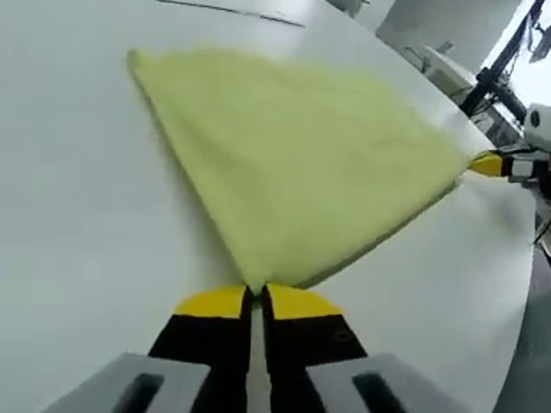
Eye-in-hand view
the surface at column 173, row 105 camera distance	7.5 in
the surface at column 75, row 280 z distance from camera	4.1 in
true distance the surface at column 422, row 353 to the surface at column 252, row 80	9.9 in
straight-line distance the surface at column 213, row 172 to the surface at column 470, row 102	41.5 in
